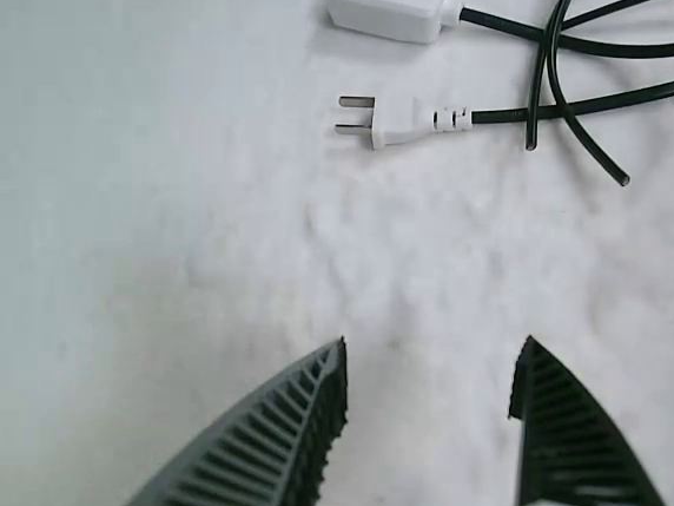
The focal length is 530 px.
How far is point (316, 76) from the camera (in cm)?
23.2
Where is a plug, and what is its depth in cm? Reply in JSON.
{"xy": [394, 6], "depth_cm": 21.2}
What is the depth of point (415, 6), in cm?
21.0
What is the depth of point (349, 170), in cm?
21.2
